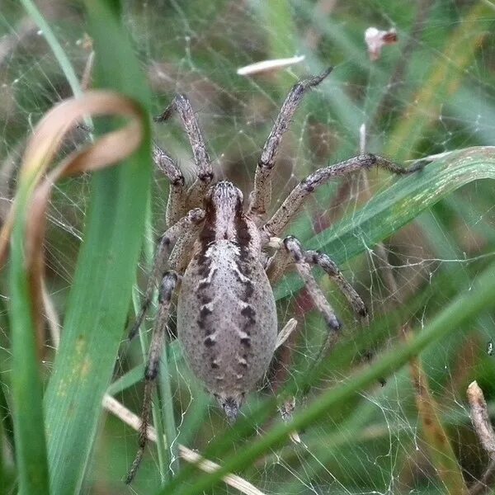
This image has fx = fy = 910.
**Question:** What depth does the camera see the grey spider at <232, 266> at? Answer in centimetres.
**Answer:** It's 5.7 cm away.

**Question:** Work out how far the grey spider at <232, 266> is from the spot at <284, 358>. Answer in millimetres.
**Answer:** Estimated: 8 mm.

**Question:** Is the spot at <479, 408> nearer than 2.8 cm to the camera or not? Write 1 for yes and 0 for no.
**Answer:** 0

